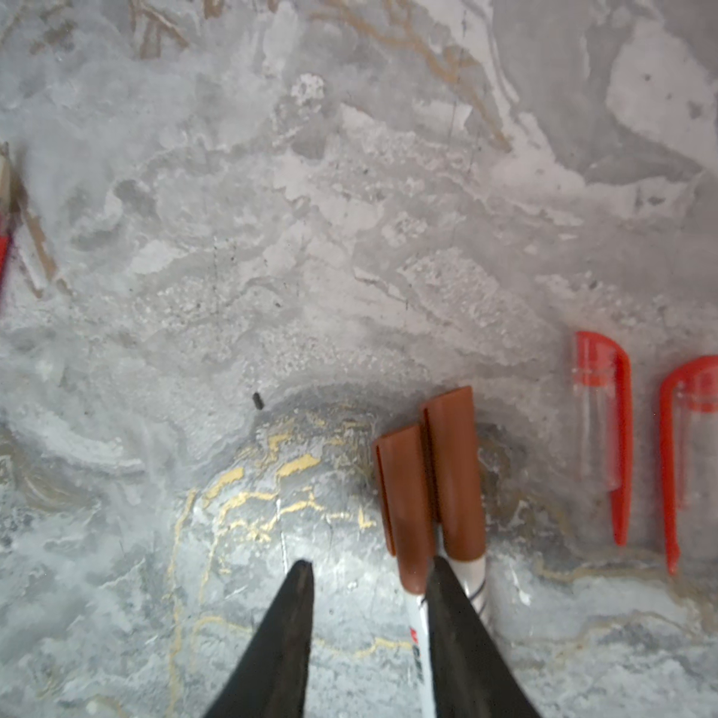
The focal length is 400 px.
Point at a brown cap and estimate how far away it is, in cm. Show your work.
Pixel: (450, 412)
Opposite edges: (446, 393), (464, 560)
Size in pixels = √((464 - 446)² + (560 - 393)²) = 168 px
Physical size ≈ 4.1 cm
Distance = focal length × physical size / size in pixels = 400 × 4.1 / 168 = 9.8 cm
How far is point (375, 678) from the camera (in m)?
0.12
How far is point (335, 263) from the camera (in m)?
0.11
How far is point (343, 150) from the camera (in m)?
0.11
